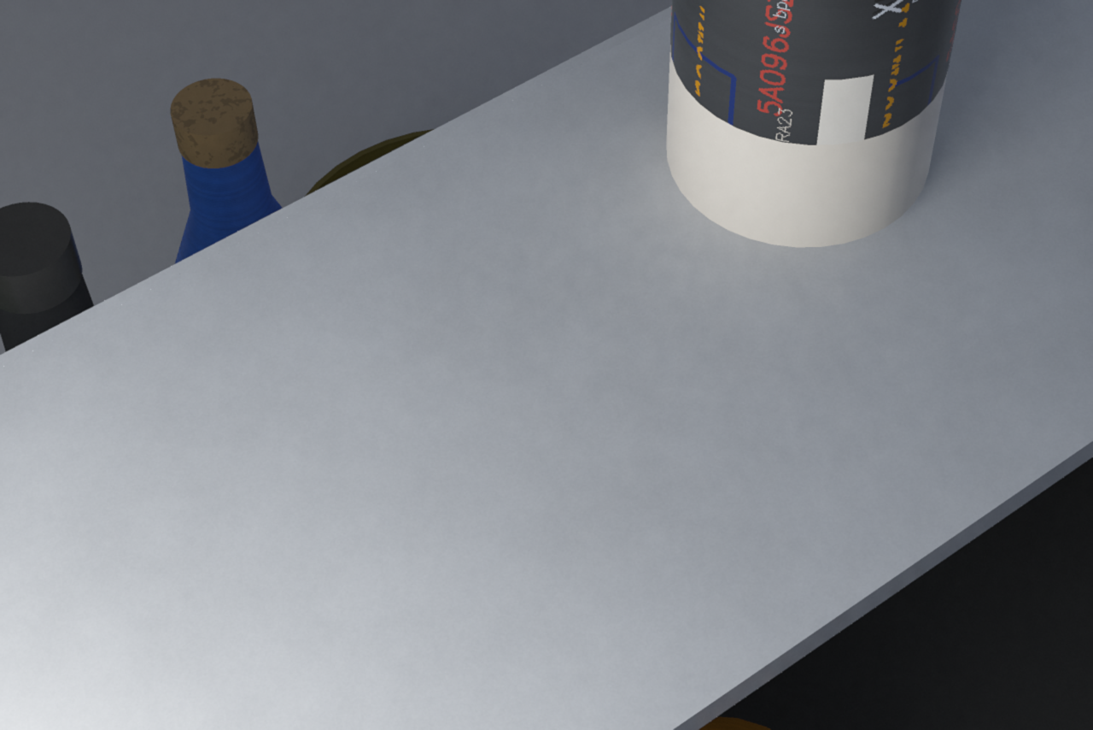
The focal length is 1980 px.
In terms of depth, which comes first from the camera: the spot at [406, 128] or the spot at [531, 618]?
spot at [531, 618]
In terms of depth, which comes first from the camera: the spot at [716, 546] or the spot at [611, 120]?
spot at [716, 546]
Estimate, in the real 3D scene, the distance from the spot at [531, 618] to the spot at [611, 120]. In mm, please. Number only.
171
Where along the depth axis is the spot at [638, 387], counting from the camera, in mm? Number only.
519
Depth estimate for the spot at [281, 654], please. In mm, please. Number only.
471
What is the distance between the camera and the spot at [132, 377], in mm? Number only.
525
